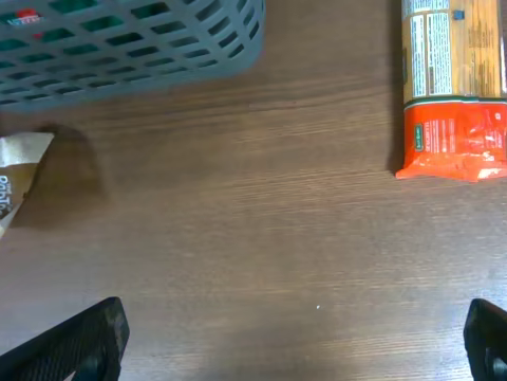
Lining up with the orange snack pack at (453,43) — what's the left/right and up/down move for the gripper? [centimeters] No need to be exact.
14 cm right, then 6 cm up
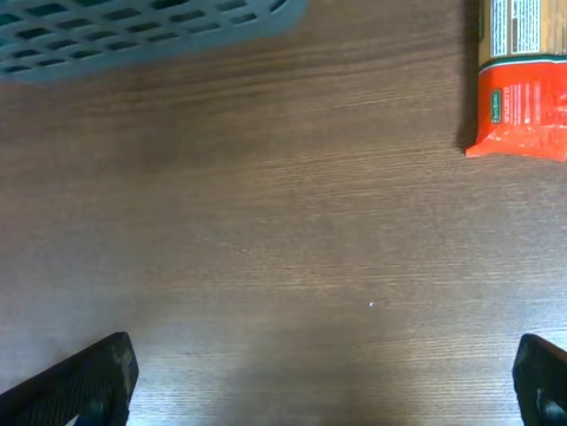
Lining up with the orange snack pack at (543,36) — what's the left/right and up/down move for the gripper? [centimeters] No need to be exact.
15 cm right, then 7 cm up
